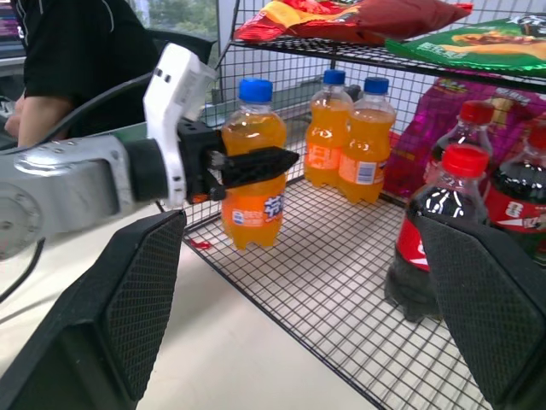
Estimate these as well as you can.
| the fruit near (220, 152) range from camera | Fruit not found. |
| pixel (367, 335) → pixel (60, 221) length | 9.8 inches. |
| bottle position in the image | (252, 183) |
